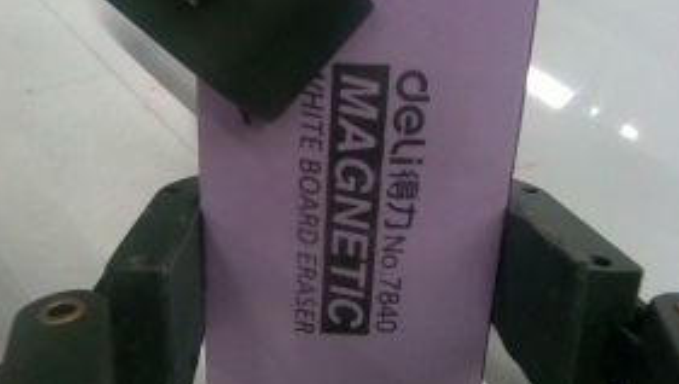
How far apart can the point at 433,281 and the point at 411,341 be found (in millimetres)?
10

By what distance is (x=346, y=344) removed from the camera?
0.08m

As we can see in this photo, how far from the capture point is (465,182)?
0.08 metres

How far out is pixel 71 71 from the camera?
251 millimetres

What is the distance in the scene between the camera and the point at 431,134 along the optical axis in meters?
0.08

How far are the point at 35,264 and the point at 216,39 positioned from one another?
148 millimetres

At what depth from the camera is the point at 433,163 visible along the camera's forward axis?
0.256ft

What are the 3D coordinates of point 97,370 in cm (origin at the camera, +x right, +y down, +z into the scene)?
(-2.4, 1.8, 5.1)

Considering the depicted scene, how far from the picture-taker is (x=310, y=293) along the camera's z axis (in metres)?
0.08

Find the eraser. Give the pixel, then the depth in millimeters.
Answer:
[465,42], 74 millimeters

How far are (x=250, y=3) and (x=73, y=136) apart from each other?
18.9 centimetres

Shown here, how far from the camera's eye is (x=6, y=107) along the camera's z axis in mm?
221

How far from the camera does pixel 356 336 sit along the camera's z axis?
83 mm

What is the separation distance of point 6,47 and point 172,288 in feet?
0.82

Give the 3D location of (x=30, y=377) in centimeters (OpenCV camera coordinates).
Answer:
(-3.0, 1.8, 4.9)
